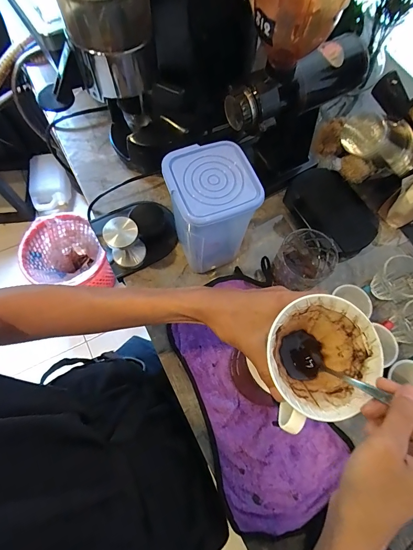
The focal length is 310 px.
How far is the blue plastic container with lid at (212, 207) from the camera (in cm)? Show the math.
Edge pixels: (194, 144), (224, 265)
Physical size ≈ 18.5 cm
Size in the image = √((224 − 194)² + (265 − 144)²) = 125 px
Distance from the camera = focal length × physical size / size in the image = 310 × 18.5 / 125 = 45.9 cm
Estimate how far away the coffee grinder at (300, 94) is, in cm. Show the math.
Edge pixels: (227, 121), (367, 51)
Physical size ≈ 22.6 cm
Size in the image = √((367 − 227)² + (121 − 51)²) = 157 px
Distance from the camera = focal length × physical size / size in the image = 310 × 22.6 / 157 = 44.6 cm
